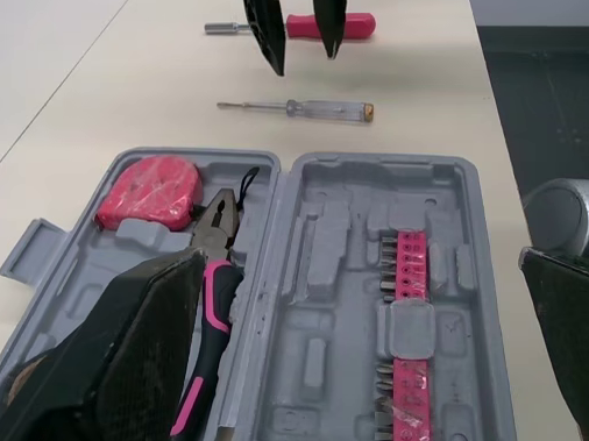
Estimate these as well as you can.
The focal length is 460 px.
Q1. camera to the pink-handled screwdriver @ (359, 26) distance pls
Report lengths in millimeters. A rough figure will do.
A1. about 419mm

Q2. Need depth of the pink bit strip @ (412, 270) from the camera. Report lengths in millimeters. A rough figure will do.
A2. about 244mm

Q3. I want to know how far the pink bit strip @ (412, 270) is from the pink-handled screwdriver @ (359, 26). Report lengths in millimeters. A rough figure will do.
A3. about 270mm

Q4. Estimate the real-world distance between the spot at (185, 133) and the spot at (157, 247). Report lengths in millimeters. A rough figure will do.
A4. about 118mm

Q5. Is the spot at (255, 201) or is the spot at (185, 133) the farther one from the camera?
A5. the spot at (185, 133)

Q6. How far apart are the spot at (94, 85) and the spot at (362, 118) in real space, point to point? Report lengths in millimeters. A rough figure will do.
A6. about 247mm

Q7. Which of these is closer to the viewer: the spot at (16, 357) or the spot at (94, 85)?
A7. the spot at (16, 357)

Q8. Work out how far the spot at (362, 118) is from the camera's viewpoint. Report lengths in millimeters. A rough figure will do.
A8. about 353mm

